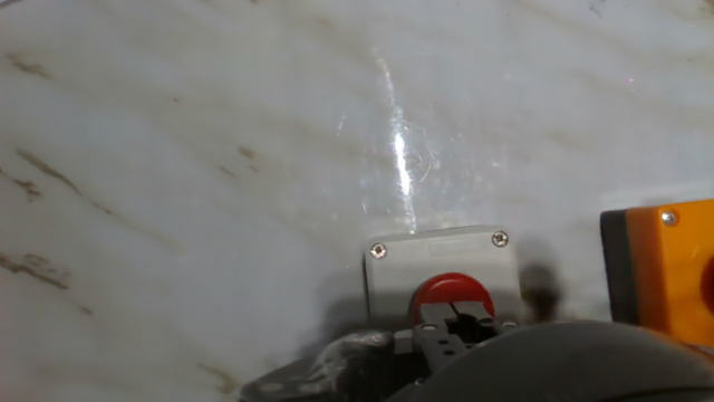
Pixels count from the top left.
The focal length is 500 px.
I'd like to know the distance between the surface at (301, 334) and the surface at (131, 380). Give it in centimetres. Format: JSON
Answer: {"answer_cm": 11.7}
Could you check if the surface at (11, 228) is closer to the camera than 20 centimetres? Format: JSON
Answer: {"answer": false}
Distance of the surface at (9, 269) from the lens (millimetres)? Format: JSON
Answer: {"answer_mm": 338}
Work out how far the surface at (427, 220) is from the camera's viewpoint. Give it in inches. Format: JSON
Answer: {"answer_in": 13.1}
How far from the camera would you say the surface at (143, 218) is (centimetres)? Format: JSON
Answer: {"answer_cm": 33.9}
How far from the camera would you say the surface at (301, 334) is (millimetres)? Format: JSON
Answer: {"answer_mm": 332}
